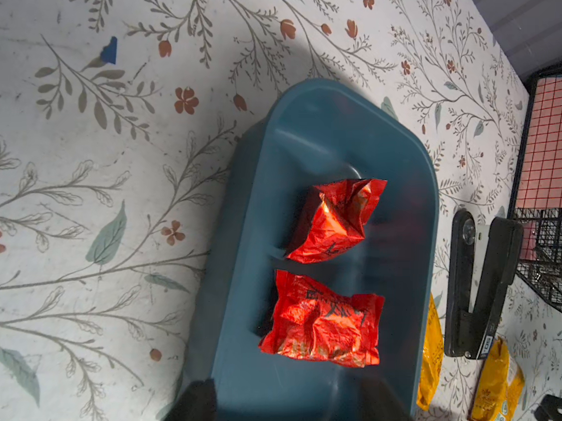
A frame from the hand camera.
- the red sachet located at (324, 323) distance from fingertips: 14.3 centimeters
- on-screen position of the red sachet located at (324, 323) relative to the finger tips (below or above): above
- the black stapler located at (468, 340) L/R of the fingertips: right
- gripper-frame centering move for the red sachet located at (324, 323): 3.0 centimeters right, then 8.5 centimeters down
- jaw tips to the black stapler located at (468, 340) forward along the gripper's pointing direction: 20.6 centimeters
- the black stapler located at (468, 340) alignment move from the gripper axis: 20.6 centimeters right, then 20.4 centimeters down
